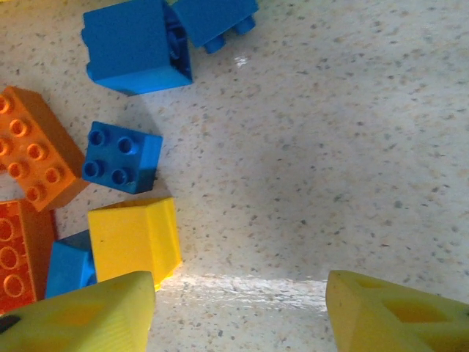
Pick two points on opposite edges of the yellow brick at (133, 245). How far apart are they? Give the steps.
Physical size ≈ 4.2 cm
Edge pixels: (93, 251), (178, 240)
Size in the image = √((178 − 93)² + (251 − 240)²) = 86 px
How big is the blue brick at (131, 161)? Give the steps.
Physical size ≈ 3.5 cm
Edge pixels: (87, 151), (156, 167)
Size in the image = √((156 − 87)² + (167 − 151)²) = 71 px
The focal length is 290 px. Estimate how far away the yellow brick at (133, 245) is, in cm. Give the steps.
Depth = focal length × physical size / size in the image = 290 × 4.2 / 86 = 14.2 cm
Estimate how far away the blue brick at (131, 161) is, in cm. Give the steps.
Depth = focal length × physical size / size in the image = 290 × 3.5 / 71 = 14.3 cm
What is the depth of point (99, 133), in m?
0.145
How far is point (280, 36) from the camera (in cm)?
14.4
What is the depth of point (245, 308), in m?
0.159
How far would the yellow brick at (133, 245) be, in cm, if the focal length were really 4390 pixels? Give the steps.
Depth = focal length × physical size / size in the image = 4390 × 4.2 / 86 = 214.4 cm
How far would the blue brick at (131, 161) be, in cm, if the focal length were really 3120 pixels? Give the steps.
Depth = focal length × physical size / size in the image = 3120 × 3.5 / 71 = 153.8 cm
